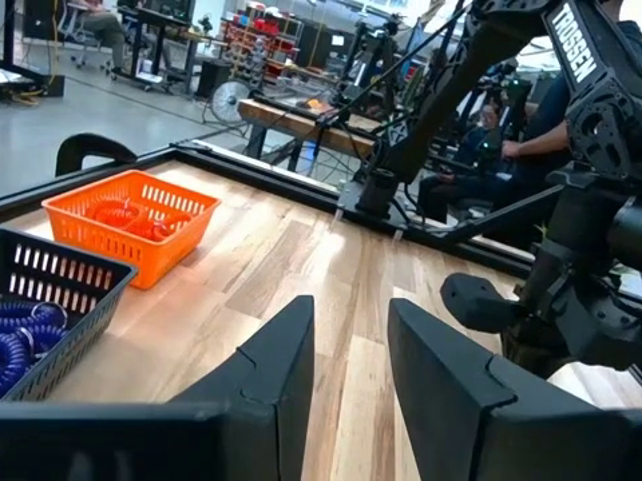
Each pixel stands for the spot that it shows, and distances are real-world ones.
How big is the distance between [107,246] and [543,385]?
0.379m

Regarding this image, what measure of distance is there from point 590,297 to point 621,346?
0.045 metres

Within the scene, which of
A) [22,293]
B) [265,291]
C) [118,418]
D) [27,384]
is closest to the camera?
[118,418]

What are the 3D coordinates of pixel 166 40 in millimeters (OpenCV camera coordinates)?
(-1380, -1786, 3858)

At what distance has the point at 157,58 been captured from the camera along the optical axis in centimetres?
386.7

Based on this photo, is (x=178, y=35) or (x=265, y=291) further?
(x=178, y=35)

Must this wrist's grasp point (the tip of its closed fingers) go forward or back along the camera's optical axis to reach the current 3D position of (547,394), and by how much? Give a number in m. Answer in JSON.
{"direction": "back", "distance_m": 0.048}

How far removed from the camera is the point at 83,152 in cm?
61.0

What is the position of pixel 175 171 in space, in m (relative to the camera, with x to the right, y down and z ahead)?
(-0.243, -0.115, 0.725)

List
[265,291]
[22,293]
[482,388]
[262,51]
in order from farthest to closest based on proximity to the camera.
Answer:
[262,51] > [265,291] > [22,293] > [482,388]

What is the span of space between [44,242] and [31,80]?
150.51 inches

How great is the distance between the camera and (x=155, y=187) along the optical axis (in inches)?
20.02

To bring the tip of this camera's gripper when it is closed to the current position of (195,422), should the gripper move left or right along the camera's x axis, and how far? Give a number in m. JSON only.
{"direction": "left", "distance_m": 0.020}

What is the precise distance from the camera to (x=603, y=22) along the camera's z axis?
40.3 cm

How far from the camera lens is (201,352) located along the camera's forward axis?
34.1cm

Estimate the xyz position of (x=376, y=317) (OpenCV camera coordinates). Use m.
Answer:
(0.061, 0.084, 0.474)

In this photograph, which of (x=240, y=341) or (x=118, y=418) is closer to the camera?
(x=118, y=418)

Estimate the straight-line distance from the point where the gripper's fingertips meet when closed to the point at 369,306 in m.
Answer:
0.390

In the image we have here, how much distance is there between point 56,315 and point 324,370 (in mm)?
205

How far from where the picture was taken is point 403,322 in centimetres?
9.2

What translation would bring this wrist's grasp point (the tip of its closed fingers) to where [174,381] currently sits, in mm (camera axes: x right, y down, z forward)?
(-114, 80, 195)

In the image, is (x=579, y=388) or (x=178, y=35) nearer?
(x=579, y=388)

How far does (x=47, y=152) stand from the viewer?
263.0 cm

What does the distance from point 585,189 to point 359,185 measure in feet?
1.751

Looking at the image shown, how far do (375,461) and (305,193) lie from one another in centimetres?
54.5

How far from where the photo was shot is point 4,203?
1.458 feet

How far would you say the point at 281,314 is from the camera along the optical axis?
0.307 ft
